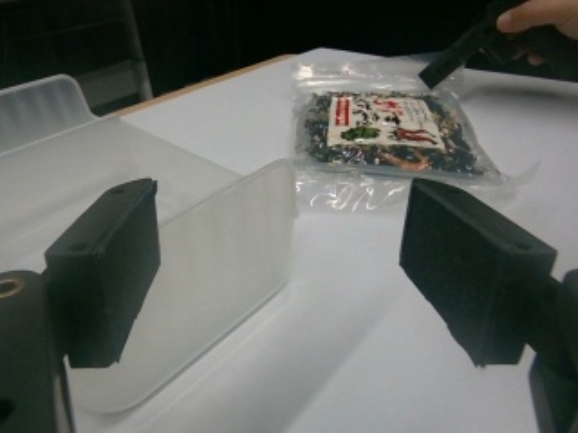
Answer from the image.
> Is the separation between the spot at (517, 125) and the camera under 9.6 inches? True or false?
false
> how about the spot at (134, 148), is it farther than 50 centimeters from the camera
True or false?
false
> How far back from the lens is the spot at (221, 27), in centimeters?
250.8
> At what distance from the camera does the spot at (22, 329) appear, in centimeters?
5.7
